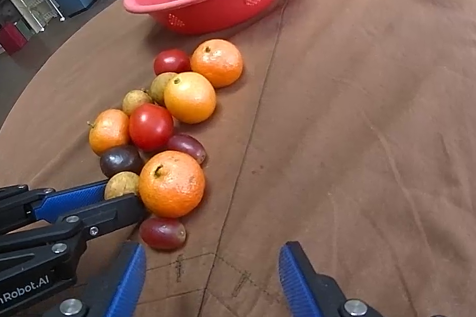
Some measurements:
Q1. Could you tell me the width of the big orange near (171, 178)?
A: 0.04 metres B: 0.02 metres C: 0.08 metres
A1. A

